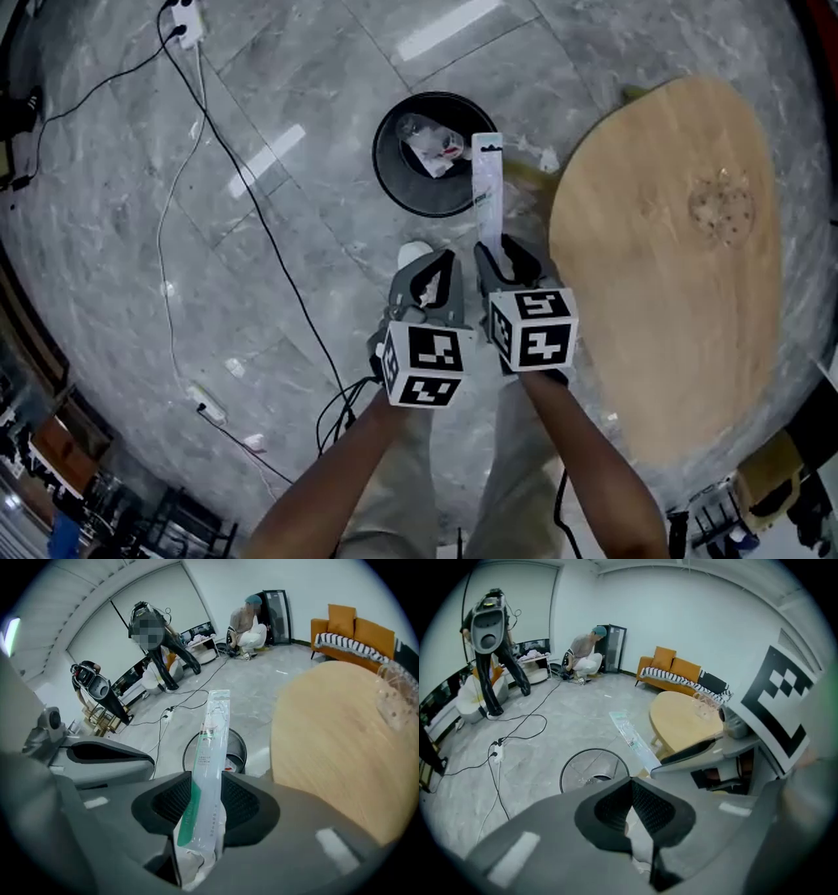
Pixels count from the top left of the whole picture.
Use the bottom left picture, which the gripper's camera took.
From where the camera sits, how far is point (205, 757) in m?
0.118

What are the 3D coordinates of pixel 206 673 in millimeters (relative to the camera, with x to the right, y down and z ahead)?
(-35, -841, 1460)

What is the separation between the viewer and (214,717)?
0.452ft

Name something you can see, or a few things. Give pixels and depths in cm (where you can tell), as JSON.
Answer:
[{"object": "packet", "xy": [210, 755], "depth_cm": 11.8}, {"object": "bin", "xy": [239, 741]}]

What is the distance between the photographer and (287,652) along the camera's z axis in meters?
1.083

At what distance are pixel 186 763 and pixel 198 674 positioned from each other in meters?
1.601

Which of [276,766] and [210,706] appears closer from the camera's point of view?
[276,766]

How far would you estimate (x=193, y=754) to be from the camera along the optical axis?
411 millimetres

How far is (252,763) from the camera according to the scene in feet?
1.669

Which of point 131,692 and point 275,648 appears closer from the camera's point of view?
point 275,648

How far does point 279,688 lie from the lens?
2.414 feet

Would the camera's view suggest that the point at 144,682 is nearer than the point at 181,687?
No

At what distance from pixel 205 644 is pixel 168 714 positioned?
6.328 ft

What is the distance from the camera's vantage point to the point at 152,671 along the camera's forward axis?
1.769m

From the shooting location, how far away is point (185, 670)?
6.881 feet

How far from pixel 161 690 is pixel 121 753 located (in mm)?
1924

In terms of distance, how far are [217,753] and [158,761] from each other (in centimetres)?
81.3

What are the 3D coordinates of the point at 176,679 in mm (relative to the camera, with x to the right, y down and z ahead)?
(-615, -890, 1690)
